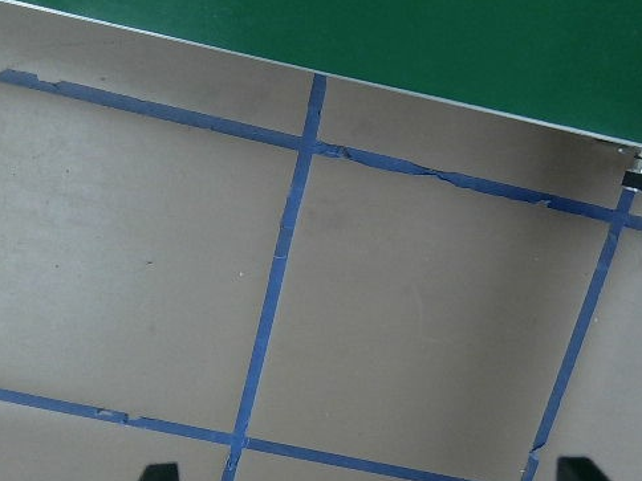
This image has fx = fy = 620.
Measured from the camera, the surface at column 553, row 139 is 44.5 cm away.
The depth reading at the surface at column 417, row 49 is 35.8 cm.
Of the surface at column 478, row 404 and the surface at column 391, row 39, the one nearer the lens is the surface at column 391, row 39.
